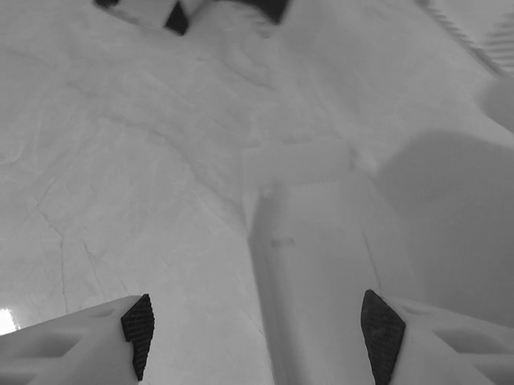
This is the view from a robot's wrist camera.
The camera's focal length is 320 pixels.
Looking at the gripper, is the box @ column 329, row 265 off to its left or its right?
right

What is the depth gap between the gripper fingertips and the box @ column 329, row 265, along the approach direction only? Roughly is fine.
14cm

